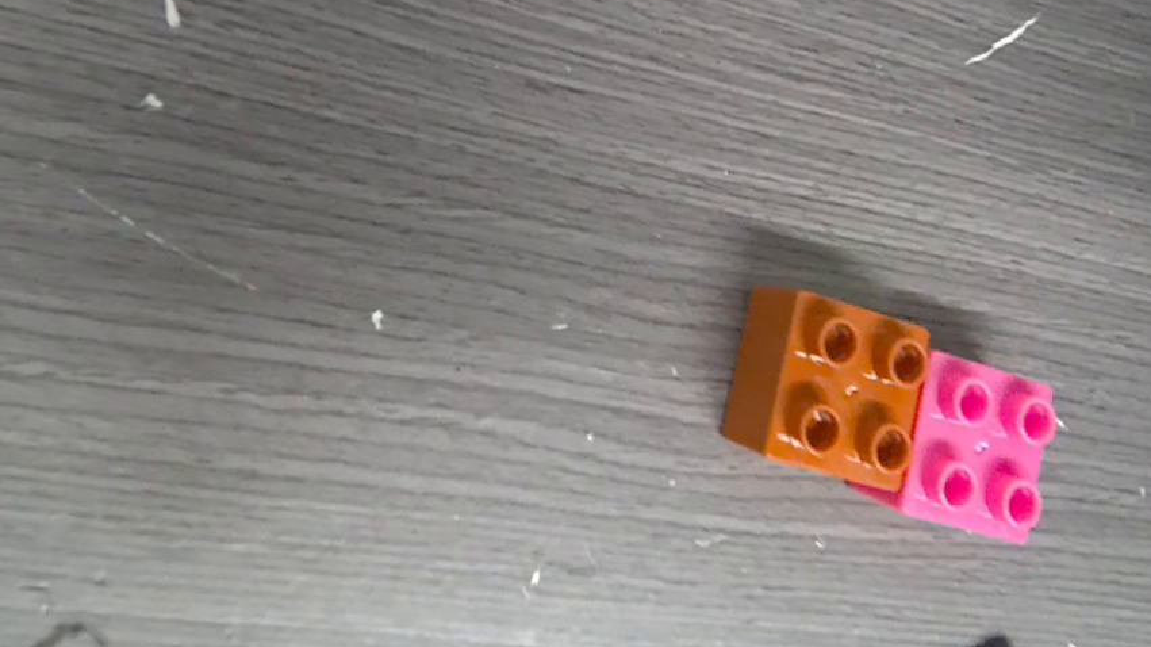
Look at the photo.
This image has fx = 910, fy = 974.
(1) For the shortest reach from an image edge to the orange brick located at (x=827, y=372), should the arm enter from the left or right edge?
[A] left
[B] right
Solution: [B]
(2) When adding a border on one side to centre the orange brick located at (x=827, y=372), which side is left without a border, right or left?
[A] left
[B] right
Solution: [A]
